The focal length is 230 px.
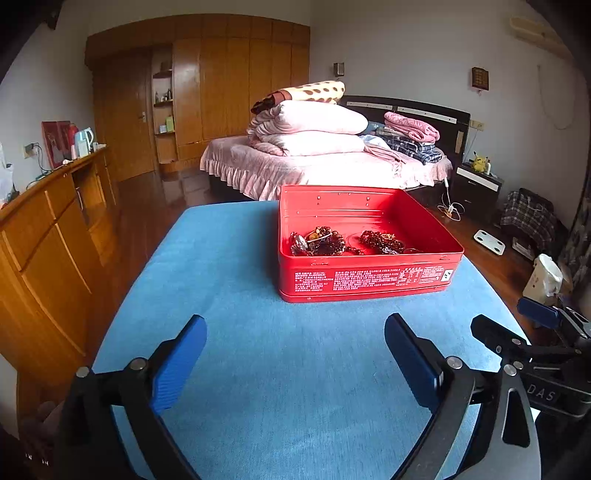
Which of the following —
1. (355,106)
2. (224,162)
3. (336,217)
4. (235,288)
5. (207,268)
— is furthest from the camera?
(355,106)

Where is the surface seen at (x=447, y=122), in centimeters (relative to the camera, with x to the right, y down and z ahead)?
(162.8, -138.5, 173.4)

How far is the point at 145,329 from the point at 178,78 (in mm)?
3407

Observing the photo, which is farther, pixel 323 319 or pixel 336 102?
pixel 336 102

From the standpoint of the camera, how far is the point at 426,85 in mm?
1734

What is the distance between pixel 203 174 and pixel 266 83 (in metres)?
1.77

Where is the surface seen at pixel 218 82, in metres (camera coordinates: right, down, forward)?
(-1.099, -2.418, 2.455)

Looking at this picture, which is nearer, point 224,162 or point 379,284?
point 379,284

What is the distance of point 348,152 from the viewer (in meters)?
1.33

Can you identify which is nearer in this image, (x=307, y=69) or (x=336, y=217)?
(x=336, y=217)

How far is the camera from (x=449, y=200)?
178.4 cm

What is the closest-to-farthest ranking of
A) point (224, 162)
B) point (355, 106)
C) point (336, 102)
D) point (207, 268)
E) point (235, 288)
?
point (235, 288) → point (207, 268) → point (336, 102) → point (224, 162) → point (355, 106)

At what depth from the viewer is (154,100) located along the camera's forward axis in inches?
88.81

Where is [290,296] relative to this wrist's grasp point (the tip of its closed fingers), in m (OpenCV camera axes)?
(-0.005, 0.018, 0.129)

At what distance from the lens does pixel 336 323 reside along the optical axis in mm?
242

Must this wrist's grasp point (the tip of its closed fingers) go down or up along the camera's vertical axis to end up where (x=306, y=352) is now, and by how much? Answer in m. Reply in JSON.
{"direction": "down", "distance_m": 0.066}

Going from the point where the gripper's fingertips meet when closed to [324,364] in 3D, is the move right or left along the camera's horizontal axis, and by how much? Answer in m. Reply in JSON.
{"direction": "right", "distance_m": 0.028}

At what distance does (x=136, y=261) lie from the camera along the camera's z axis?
1.17 m

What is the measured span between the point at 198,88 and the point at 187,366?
3508mm

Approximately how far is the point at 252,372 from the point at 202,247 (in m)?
0.24

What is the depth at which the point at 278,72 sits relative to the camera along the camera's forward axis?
280.4 centimetres

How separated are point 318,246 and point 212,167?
1.94m

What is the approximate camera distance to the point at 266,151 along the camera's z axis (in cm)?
120.6

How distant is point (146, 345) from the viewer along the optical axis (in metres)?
0.20

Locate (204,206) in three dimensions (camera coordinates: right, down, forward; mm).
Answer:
(-213, -104, 493)

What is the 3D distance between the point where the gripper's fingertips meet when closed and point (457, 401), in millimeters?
100

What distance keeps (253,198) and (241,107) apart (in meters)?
2.49
